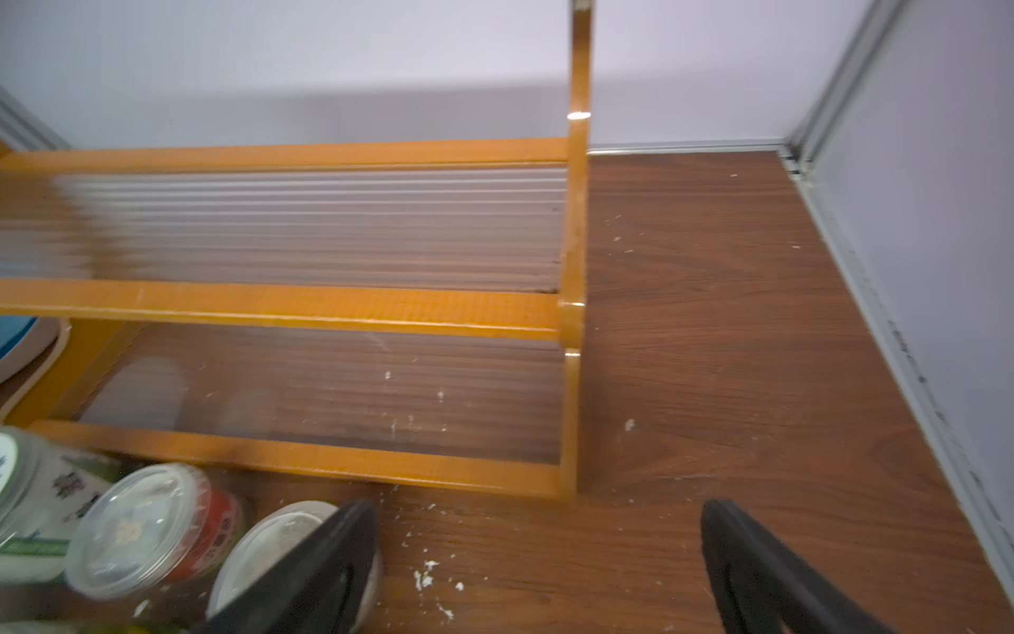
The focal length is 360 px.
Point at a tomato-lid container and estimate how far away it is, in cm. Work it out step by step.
Position in the image: (163, 527)
Edge pixels: (135, 472), (164, 581)
Size in the image = √((164 − 135)² + (581 − 472)²) = 113 px
Physical size ≈ 7.2 cm
Depth = focal length × physical size / size in the image = 360 × 7.2 / 113 = 22.9 cm
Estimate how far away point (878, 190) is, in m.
0.396
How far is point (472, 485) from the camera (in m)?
0.283
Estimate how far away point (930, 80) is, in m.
0.340
